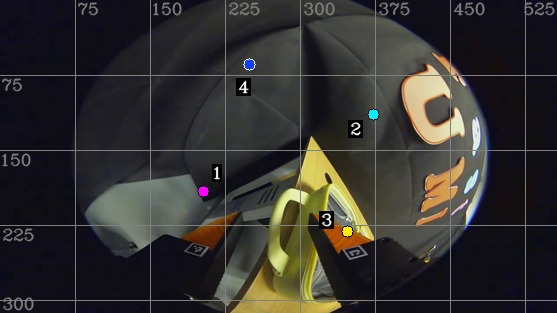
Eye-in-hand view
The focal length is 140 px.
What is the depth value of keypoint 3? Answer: 95 millimeters.
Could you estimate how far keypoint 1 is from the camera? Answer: 769 millimeters.
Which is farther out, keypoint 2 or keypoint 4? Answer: Keypoint 2.
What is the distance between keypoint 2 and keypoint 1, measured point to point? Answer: 990 millimeters.
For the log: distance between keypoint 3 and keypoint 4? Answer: 487 millimeters.
